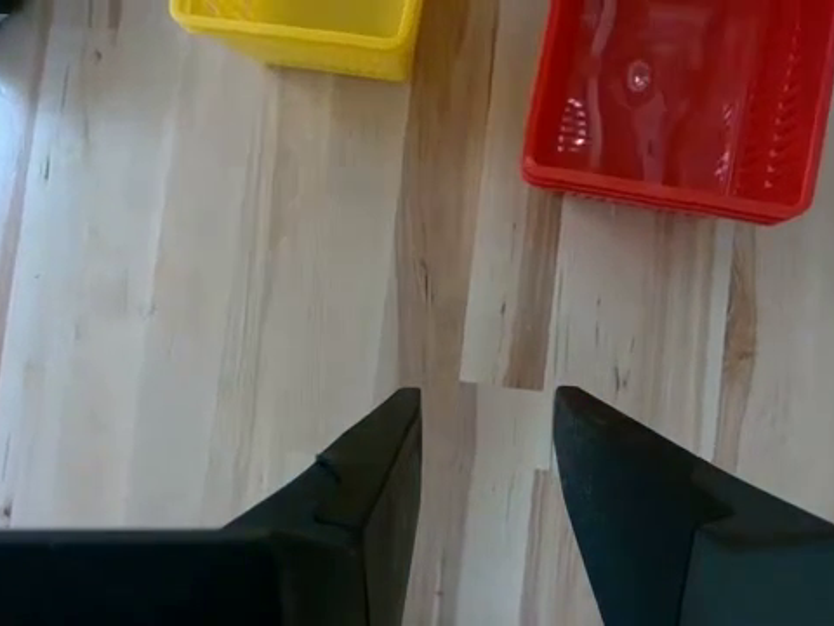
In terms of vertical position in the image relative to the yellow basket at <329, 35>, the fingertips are further down.
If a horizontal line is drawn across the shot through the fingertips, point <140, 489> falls below it.
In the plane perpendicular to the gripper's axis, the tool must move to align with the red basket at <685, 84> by 116 millimeters right and 71 millimeters up.
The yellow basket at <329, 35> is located 215 millimeters from the end effector's fingertips.
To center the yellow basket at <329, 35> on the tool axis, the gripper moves 63 millimeters left and 89 millimeters up.
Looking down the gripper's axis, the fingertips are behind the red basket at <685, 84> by 222 millimeters.
